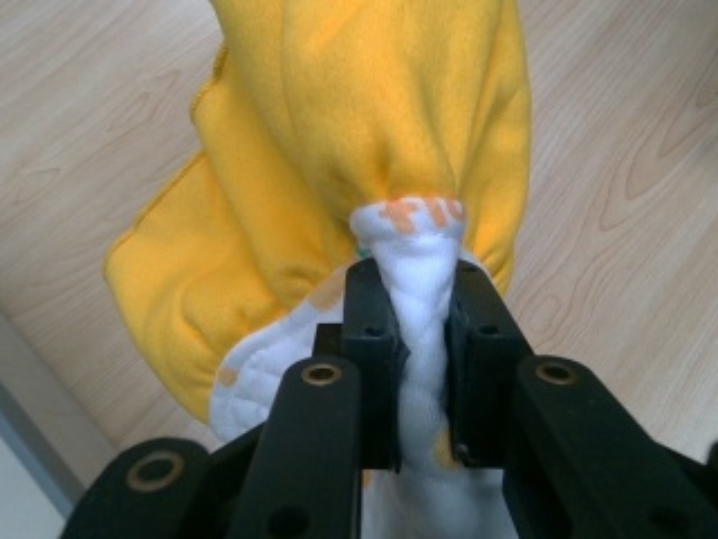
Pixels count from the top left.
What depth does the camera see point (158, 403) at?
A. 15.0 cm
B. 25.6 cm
B.
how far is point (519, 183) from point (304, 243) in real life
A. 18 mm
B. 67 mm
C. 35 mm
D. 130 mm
B.
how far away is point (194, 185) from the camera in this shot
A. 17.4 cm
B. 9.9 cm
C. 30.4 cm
A.
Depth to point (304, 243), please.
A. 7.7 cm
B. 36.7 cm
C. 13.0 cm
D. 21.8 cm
C.
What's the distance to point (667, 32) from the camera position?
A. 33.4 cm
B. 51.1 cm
A.
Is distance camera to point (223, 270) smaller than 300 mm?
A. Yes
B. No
A.
